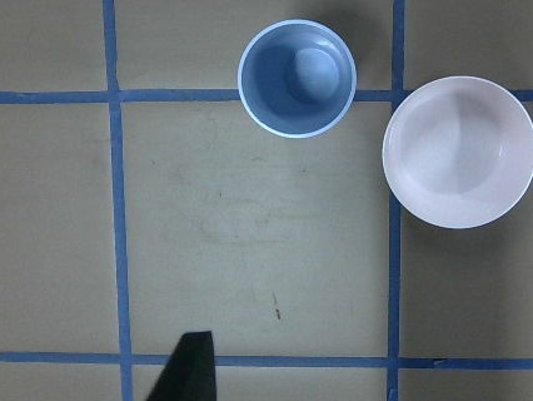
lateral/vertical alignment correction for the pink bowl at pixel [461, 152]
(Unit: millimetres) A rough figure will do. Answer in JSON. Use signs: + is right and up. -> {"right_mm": 85, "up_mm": 4}
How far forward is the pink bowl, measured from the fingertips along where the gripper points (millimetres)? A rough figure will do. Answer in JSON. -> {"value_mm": 330}
